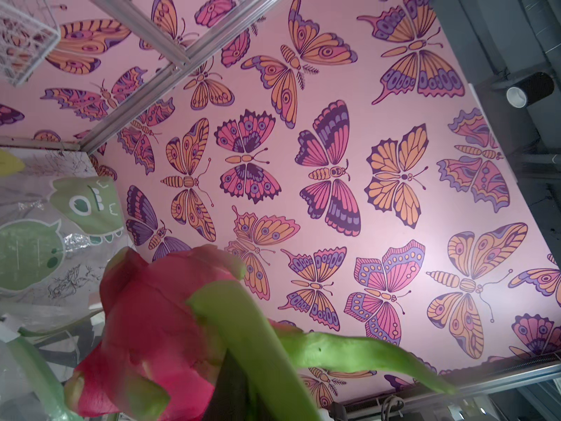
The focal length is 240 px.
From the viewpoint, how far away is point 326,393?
720 mm

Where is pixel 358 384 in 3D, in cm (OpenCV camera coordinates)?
(21.2, 45.6, 70.2)

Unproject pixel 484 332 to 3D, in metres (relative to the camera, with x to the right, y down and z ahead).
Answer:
(0.482, 0.273, 0.635)

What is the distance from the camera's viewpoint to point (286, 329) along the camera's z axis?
0.396ft

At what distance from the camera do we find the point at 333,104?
590mm

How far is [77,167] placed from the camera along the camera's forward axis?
0.60m

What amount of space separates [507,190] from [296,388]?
71.9cm

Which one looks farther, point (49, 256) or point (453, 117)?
point (453, 117)

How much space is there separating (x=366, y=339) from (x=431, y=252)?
1.875 feet

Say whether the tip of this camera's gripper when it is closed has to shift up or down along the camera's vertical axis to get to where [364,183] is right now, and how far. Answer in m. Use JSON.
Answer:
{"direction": "up", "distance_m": 0.112}

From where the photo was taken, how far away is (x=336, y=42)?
0.57m

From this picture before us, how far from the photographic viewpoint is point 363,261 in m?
0.64

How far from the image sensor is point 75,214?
16.22 inches

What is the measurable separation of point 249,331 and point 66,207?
514mm

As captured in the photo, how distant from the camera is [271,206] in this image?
648 mm

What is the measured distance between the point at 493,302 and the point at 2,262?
0.99 metres

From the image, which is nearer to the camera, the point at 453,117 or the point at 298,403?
the point at 298,403

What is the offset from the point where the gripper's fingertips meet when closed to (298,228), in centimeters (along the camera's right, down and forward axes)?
(5.4, -0.4, 55.3)

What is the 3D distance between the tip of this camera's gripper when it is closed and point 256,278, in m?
0.61

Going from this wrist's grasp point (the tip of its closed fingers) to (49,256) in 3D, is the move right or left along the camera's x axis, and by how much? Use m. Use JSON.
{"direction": "left", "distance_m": 0.394}

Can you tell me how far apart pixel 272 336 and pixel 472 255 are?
2.271 feet

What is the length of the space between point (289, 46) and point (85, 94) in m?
0.51

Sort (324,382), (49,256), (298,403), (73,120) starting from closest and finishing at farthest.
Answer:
(298,403) < (49,256) < (73,120) < (324,382)

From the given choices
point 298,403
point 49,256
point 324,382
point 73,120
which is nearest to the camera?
point 298,403

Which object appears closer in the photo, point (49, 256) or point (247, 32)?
point (49, 256)

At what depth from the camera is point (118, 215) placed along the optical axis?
507 millimetres

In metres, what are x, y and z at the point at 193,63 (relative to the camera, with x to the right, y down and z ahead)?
(-0.236, -0.368, 0.599)
